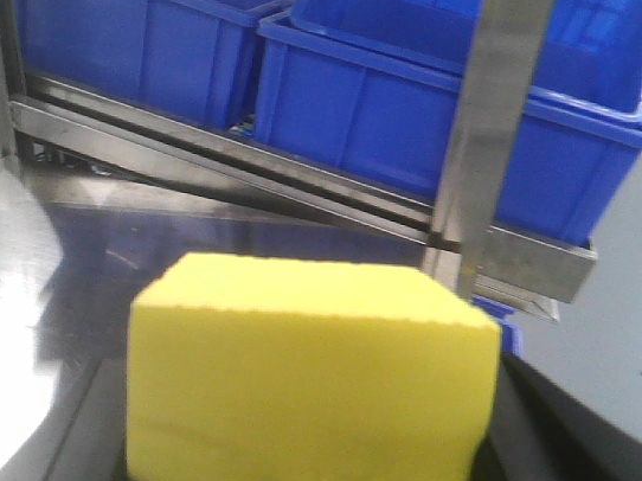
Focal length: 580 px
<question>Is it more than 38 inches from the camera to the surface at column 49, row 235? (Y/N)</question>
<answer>N</answer>
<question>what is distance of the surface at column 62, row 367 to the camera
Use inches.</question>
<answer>17.3 inches</answer>
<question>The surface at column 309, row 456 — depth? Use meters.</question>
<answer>0.085 meters</answer>
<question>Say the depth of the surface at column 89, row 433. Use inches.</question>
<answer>3.4 inches</answer>
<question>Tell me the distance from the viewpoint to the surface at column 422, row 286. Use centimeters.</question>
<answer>9.9 centimeters</answer>
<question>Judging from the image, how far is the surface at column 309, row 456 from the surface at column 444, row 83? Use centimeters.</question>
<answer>63.1 centimeters</answer>
